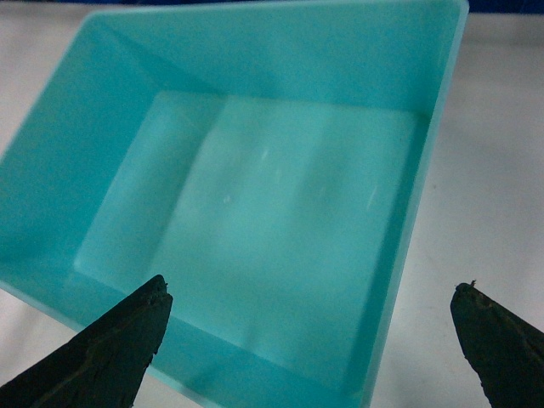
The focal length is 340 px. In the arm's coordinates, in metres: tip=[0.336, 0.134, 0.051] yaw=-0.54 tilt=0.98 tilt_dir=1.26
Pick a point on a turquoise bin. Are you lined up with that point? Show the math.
Turquoise bin: pixel (235, 150)
Going straight down, the gripper lands at: (364, 329)
Gap right in the image ≈ -0.107 m
Gap up in the image ≈ 0.163 m
Image right, in the arm's axes = (cos(yaw), sin(yaw)) = (cos(-0.54), sin(-0.54)) = (0.858, -0.514)
Image up, in the arm's axes = (-sin(yaw), cos(yaw)) = (0.514, 0.858)
Move = gap right × image right + gap up × image up = -0.107 × (0.858, -0.514) + 0.163 × (0.514, 0.858) = (-0.008, 0.195) m
New position = tip + move = (0.336, 0.134) + (-0.008, 0.195) = (0.328, 0.329) m
Length of the move = √((-0.008)² + 0.195²) = 0.195 m
Lined up (within 0.02 m)? 0.195 ≥ 0.02, so no
